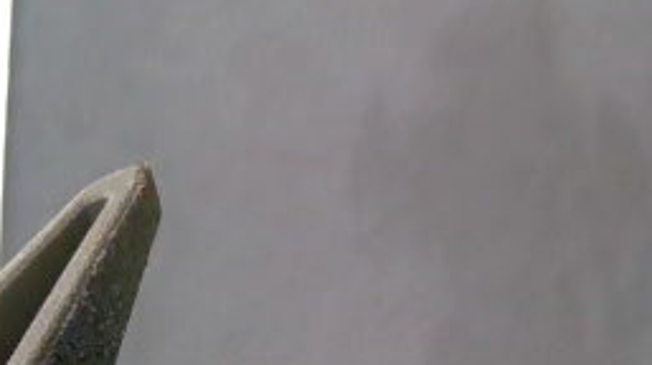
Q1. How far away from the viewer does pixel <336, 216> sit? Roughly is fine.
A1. 390 mm

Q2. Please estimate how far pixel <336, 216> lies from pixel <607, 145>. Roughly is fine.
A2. 130 mm

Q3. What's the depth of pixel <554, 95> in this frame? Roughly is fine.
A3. 378 mm

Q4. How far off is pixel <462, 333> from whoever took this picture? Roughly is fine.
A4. 363 mm

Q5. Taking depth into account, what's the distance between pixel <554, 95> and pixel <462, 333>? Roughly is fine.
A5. 118 mm

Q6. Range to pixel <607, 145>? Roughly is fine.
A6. 366 mm

